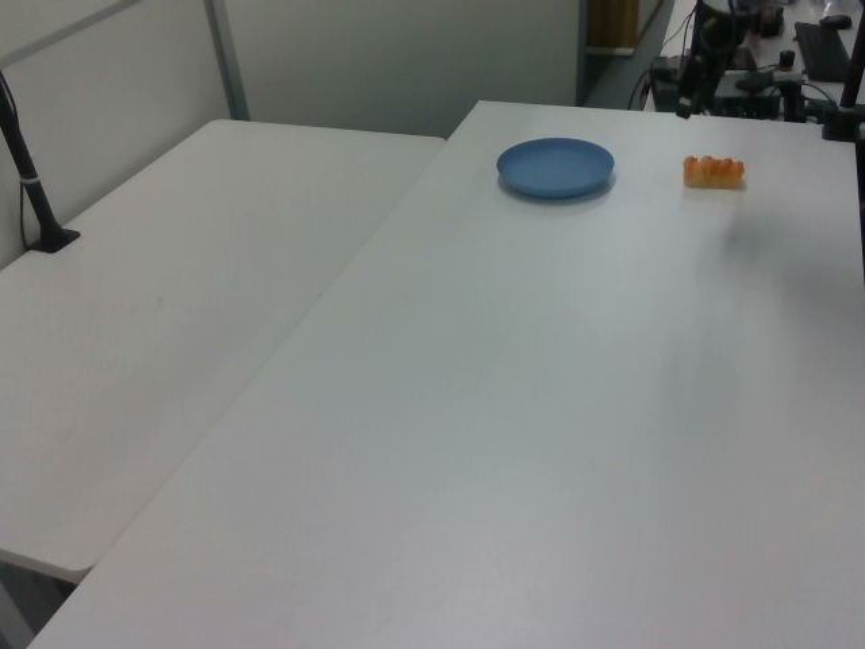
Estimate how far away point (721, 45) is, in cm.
120.8
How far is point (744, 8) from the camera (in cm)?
115.6
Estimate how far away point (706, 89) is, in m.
1.337
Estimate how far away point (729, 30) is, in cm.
119.2
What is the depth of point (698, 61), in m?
1.208
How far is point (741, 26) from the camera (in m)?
1.192
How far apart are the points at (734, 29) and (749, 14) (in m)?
0.039
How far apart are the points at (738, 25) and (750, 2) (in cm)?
14.3
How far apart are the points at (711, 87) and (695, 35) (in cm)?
12.5
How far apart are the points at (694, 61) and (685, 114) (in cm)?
8.8
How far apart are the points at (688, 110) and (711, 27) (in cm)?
12.5
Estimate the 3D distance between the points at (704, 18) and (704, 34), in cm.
2.3
